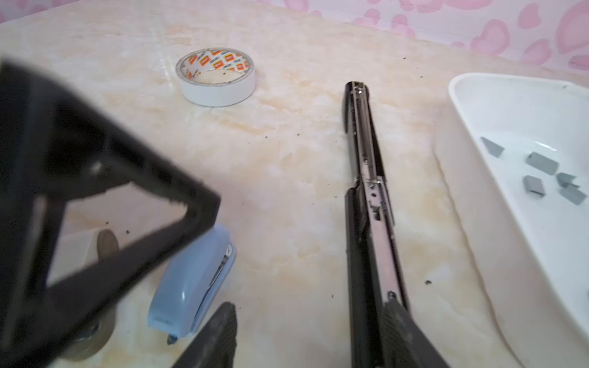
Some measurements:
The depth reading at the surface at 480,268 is 7.2 inches.
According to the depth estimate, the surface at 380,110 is 12.2 inches from the camera.
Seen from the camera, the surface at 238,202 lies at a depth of 8.7 inches.
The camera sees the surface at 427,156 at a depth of 10.3 inches.
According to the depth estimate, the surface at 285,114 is 11.7 inches from the camera.
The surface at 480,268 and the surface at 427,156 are 4.5 inches apart.
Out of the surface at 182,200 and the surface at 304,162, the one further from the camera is the surface at 304,162.
